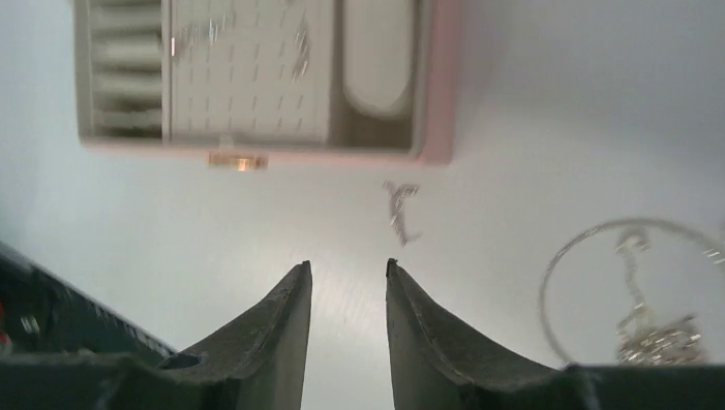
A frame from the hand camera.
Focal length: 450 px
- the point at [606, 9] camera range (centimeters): 25.4
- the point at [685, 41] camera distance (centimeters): 24.3
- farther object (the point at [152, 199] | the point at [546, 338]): point at [152, 199]
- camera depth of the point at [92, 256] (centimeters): 40.1
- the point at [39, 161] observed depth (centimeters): 41.4
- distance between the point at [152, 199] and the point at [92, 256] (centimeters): 9.3
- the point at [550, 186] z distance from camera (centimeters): 27.0
